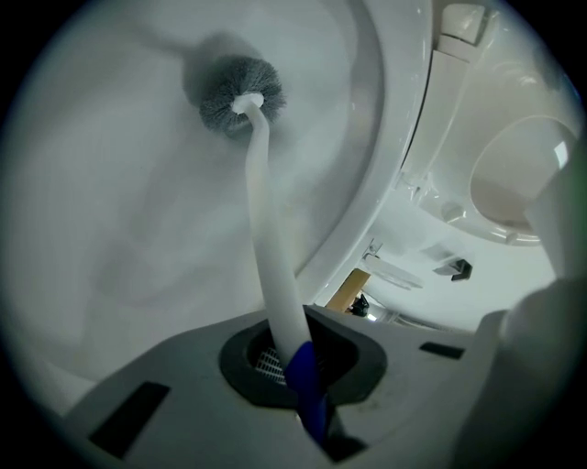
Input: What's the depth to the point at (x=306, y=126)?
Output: 20.4 cm
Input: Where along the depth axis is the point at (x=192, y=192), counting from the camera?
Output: 16.6 cm
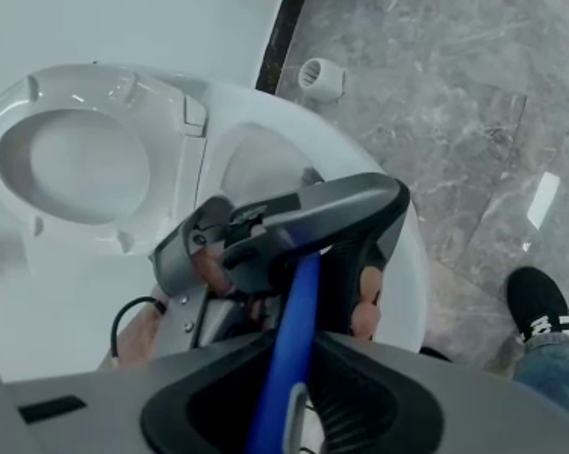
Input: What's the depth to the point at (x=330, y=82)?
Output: 58.3 cm
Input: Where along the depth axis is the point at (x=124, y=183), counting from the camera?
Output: 40.2 cm
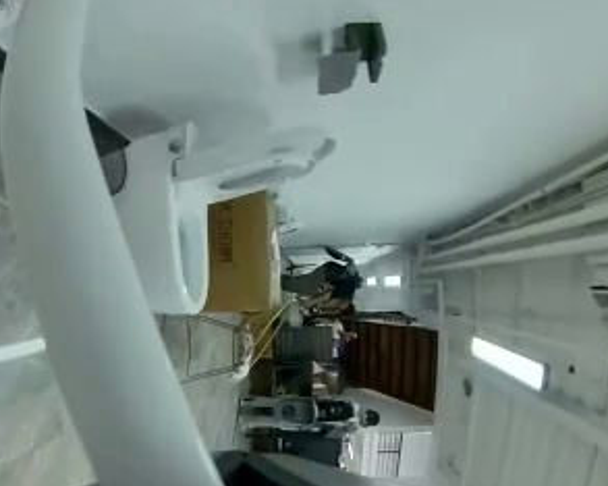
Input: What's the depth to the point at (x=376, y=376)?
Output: 506.7 cm
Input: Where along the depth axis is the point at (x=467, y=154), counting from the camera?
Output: 181.2 cm
